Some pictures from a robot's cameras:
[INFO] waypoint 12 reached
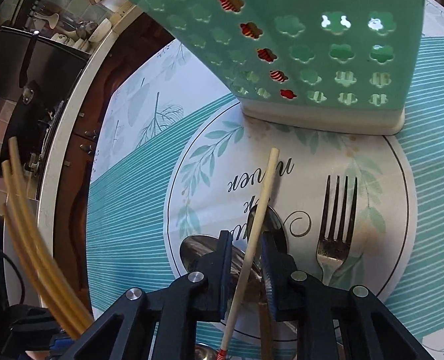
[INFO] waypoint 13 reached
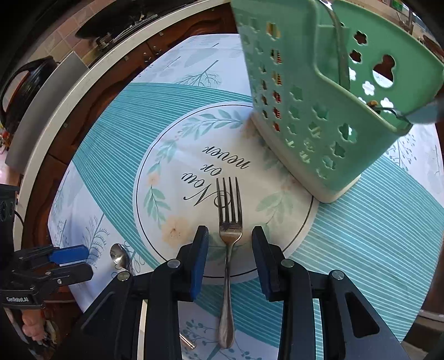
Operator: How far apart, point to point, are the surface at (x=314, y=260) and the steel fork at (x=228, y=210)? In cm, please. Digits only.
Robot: 9.1
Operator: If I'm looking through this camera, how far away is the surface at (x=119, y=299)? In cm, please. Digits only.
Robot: 5.2
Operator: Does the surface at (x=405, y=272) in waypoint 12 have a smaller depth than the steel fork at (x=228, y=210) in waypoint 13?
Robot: Yes
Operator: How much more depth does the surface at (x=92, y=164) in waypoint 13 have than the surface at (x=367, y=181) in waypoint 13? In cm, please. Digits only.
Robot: 10.7
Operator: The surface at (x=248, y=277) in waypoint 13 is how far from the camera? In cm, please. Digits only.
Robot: 13.6
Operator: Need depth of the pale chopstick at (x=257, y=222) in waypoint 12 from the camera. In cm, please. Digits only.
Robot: 13.4
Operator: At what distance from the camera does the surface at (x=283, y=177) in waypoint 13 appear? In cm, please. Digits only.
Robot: 15.8
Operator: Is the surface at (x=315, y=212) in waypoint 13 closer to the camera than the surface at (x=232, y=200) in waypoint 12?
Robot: Yes
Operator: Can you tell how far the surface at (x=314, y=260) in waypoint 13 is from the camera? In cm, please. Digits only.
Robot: 12.7
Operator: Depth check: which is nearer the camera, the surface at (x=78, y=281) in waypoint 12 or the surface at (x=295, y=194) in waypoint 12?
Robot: surface at (x=295, y=194) in waypoint 12
